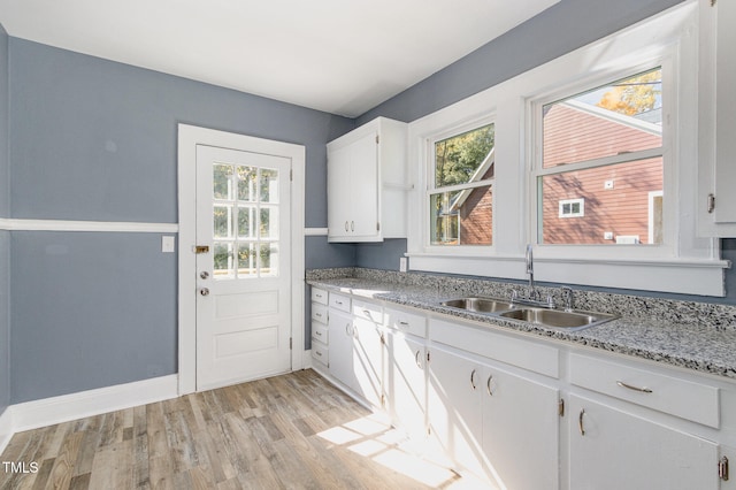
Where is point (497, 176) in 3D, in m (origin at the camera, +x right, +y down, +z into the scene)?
(0.85, -0.45, 2.31)

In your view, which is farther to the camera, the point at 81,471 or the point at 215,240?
the point at 215,240

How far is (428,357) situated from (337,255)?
1.85 metres

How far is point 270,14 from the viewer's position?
210cm

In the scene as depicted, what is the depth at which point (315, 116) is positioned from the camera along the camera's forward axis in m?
3.55

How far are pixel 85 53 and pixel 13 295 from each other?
1736 millimetres

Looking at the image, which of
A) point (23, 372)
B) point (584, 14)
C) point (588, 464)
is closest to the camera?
point (588, 464)

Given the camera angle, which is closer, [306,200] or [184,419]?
[184,419]

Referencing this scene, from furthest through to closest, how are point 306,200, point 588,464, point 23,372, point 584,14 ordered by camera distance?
point 306,200 → point 23,372 → point 584,14 → point 588,464

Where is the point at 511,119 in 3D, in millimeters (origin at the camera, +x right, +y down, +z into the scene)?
(903, -794, 2219)

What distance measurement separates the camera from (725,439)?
3.48 ft

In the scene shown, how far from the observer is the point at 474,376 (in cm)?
178

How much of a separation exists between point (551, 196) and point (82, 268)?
3.20 m

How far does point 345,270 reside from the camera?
369cm

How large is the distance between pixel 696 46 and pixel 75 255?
3.71 meters

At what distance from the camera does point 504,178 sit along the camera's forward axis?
2.27m

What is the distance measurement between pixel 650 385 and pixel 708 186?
79 cm

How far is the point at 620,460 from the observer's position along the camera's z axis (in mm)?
1267

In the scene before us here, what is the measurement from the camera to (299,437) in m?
2.24

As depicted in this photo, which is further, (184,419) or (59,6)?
(184,419)

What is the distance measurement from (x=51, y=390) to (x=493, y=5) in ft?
12.4

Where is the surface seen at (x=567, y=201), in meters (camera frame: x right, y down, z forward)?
(1.17, -0.25, 2.06)

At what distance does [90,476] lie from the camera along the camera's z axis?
1.88 meters
